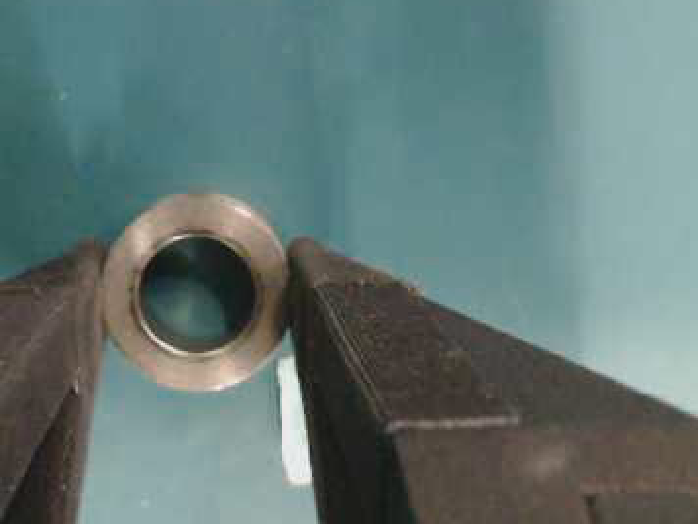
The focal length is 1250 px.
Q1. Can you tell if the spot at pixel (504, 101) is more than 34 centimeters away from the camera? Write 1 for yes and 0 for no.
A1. 0

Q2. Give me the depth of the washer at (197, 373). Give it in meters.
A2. 0.160 meters

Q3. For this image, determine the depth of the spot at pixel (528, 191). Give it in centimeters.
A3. 16.8 centimeters

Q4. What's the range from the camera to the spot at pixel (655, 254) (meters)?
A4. 0.171 meters

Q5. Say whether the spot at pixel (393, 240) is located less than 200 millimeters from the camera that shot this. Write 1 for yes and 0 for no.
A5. 1

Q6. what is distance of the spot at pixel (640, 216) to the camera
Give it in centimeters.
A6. 17.0 centimeters

